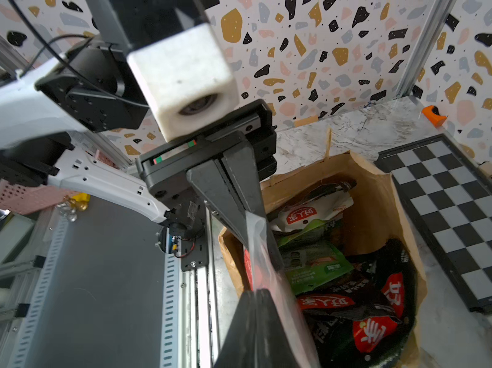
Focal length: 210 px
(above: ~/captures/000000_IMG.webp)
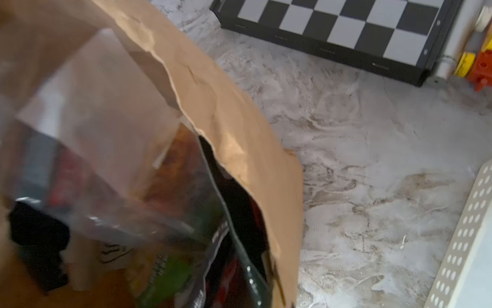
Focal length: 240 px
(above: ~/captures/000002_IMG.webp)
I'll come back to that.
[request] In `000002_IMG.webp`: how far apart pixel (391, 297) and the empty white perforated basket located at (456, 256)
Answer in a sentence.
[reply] The straight-line distance between pixel (391, 297) and the empty white perforated basket located at (456, 256) is 8.8 cm.
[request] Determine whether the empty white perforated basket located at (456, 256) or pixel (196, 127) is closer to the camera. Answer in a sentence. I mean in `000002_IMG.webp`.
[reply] Of the empty white perforated basket located at (456, 256) and pixel (196, 127), the shallower in depth is pixel (196, 127).
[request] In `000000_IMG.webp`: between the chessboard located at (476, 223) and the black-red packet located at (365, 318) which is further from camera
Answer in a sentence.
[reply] Between the chessboard located at (476, 223) and the black-red packet located at (365, 318), the greater distance from the camera belongs to the chessboard.
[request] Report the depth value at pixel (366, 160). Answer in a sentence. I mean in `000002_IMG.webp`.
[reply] The distance from the camera to pixel (366, 160) is 31.8 cm.
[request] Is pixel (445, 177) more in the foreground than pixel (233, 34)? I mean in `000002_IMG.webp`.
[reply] yes
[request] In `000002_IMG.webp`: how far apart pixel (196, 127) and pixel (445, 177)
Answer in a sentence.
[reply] The actual distance between pixel (196, 127) and pixel (445, 177) is close to 33.3 cm.
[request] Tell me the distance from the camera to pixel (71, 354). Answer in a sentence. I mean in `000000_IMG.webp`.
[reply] Pixel (71, 354) lies at roughly 48.9 cm from the camera.
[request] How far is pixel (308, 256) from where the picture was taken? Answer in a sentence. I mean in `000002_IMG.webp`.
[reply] From the look of it, pixel (308, 256) is 31.6 cm from the camera.
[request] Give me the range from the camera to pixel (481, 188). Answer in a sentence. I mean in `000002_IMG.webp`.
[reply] The depth of pixel (481, 188) is 23.5 cm.
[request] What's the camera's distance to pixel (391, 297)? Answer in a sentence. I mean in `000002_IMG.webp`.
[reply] In camera coordinates, pixel (391, 297) has a depth of 26.6 cm.
